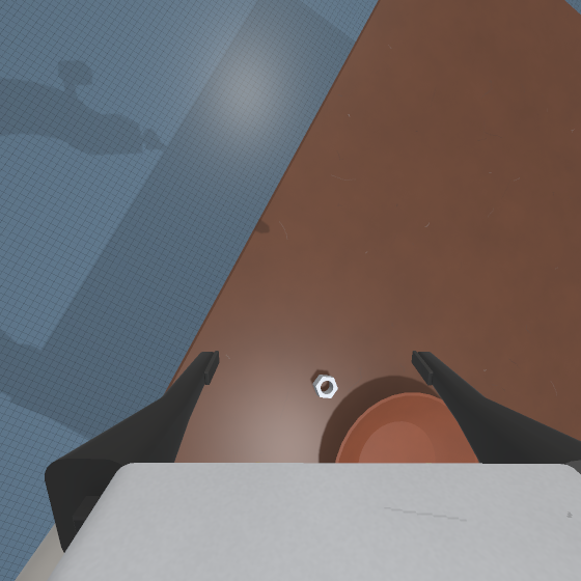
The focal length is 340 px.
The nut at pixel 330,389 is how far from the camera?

Depth: 32.0 centimeters.

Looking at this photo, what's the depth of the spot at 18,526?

The camera is 80.2 centimeters from the spot at 18,526.

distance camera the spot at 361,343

I'd estimate 33.5 centimeters.

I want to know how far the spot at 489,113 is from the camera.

38.7 centimeters, roughly.

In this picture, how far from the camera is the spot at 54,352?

Close to 83.6 centimeters.

